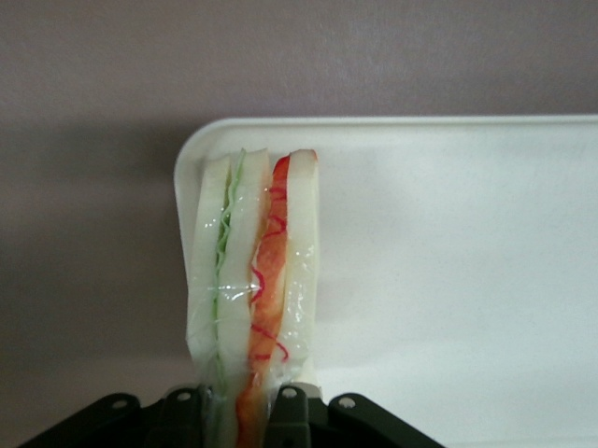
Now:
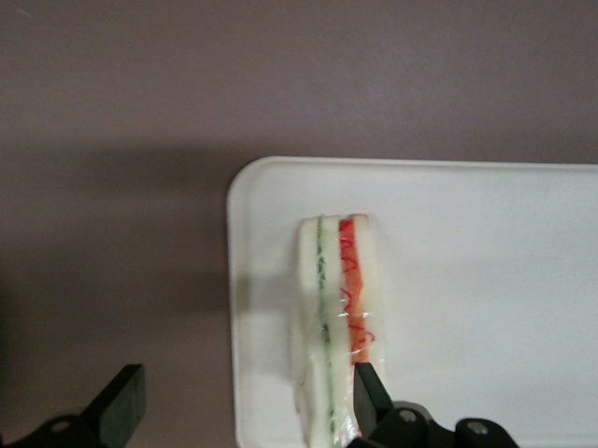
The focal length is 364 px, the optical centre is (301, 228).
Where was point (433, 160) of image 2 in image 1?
[435, 115]
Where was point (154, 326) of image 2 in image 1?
[102, 333]
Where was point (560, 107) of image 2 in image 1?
out of view
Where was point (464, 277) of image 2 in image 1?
[477, 262]
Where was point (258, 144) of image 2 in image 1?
[209, 102]
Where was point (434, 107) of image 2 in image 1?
[436, 45]
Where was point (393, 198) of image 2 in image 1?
[386, 166]
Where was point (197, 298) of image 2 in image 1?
[151, 299]
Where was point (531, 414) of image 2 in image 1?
[555, 416]
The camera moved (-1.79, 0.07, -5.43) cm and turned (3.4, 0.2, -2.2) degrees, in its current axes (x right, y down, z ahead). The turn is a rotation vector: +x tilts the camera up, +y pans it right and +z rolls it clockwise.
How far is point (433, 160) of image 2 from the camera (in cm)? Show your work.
In image 1: (435, 115)
Lens distortion: small
With the camera's turn undone = (435, 115) rotated by (-3.4, -0.2, 2.2) degrees = (435, 143)
Parallax in y = 143 - 160 = -17 px
Pixels from centre = 143 - 228 = -85 px
Depth = (focal length * move down - pixels from centre * move ahead) / parallax = (364 * 0.07 - (-85) * (-5.43)) / (-17) = (25.48 - 461.55) / (-17) = -436.07 / (-17) = 25.7 cm
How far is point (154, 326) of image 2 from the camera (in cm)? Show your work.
In image 1: (102, 333)
Lens distortion: small
With the camera's turn undone = (102, 333) rotated by (-3.4, -0.2, 2.2) degrees = (92, 349)
Parallax in x = 92 - 154 = -62 px
Pixels from centre = 92 - 301 = -209 px
Depth = (focal length * move right - pixels from centre * move ahead) / parallax = (364 * (-1.79) - (-209) * (-5.43)) / (-62) = (-651.56 - 1134.87) / (-62) = -1786.43 / (-62) = 28.8 cm
